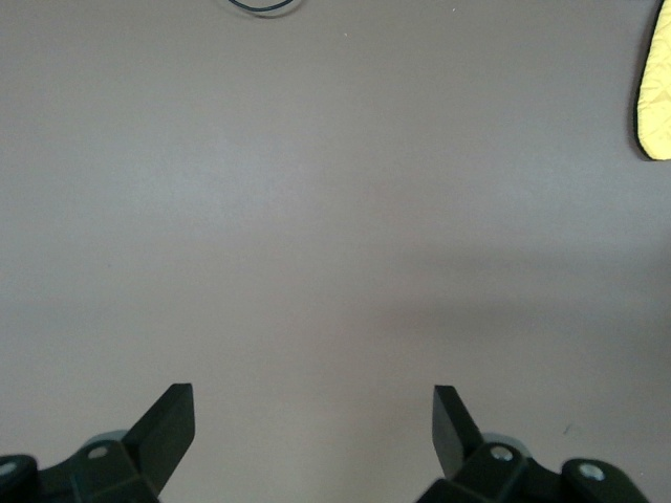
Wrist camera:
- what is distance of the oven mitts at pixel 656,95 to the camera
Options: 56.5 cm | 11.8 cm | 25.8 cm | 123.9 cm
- 56.5 cm
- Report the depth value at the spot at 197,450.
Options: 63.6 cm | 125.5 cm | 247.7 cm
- 63.6 cm
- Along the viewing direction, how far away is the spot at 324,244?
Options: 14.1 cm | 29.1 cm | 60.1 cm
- 60.1 cm
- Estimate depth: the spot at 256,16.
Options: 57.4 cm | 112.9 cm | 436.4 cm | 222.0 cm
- 57.4 cm
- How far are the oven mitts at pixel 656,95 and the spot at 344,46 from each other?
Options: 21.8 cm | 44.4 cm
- 44.4 cm
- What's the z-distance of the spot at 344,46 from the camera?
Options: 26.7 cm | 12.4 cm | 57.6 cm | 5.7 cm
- 57.6 cm
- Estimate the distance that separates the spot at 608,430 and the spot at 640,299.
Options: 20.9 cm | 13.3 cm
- 20.9 cm
